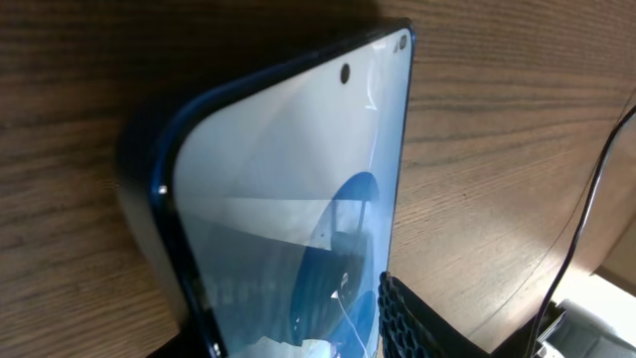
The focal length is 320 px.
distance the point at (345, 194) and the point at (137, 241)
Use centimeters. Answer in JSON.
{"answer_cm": 5.1}
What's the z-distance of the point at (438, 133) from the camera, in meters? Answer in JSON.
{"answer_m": 0.118}
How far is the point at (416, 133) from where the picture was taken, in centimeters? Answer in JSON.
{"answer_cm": 11.1}
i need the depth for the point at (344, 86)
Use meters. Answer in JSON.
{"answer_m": 0.072}
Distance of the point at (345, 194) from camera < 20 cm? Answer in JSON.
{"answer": true}
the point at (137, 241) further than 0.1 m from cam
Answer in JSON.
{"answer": false}
